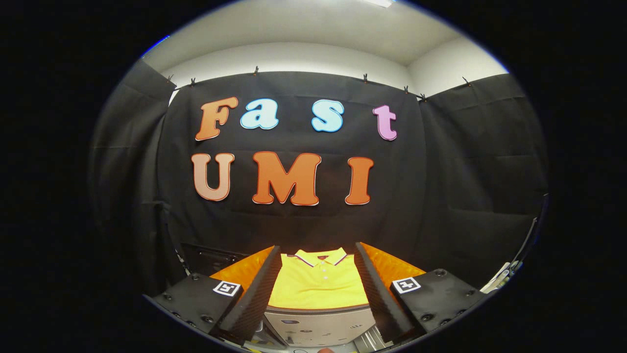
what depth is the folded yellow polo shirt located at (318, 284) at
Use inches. 13.8 inches
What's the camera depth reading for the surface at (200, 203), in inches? 31.7 inches
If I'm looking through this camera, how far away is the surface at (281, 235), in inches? 34.4 inches
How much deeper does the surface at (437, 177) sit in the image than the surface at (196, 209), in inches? 9.1 inches
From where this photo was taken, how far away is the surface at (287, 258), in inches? 18.2 inches
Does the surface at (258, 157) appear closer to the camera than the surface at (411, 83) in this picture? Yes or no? yes
